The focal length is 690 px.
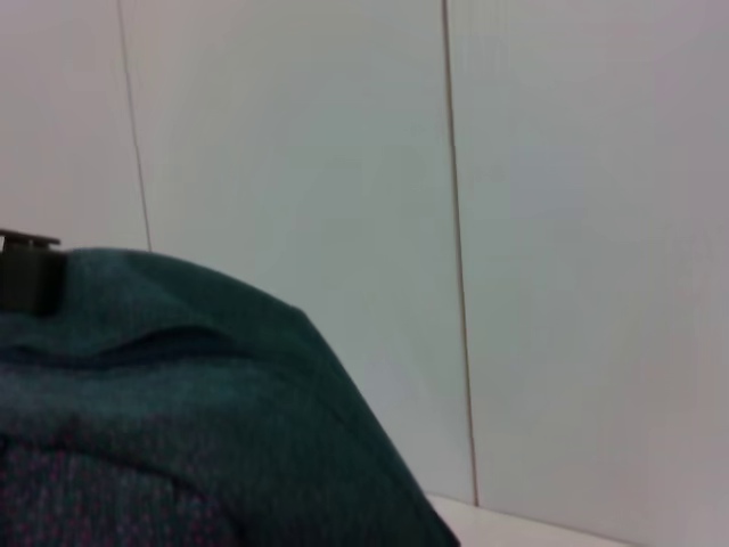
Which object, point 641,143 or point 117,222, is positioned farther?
point 117,222

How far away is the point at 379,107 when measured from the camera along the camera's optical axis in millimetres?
517

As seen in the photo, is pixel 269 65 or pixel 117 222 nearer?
pixel 269 65

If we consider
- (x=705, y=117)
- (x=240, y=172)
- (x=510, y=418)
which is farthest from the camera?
(x=240, y=172)

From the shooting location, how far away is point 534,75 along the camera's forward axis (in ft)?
1.457

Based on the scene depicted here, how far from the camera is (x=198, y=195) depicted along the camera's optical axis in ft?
2.155

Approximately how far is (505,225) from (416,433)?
0.601 feet

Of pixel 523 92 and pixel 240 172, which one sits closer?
pixel 523 92

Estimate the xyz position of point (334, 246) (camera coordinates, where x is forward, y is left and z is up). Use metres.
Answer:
(0.565, 0.031, 0.024)

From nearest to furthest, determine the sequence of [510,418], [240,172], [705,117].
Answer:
1. [705,117]
2. [510,418]
3. [240,172]

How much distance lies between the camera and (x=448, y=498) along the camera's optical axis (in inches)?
21.01

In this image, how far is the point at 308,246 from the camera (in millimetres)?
582

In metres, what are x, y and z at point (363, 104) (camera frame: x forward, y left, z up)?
(0.525, 0.006, 0.131)

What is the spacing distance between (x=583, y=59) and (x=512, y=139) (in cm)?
6.5

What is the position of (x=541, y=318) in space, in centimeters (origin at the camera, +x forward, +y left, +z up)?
(46.5, -11.4, -2.9)

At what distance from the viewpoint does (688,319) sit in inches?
16.12

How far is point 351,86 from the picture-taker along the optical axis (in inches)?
20.83

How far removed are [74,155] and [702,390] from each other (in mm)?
670

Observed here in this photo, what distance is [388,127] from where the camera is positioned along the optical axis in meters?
0.515

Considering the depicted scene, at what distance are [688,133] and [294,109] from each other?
0.304m

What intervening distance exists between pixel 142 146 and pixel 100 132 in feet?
0.237

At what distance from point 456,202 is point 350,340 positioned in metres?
0.153

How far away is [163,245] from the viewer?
0.702m
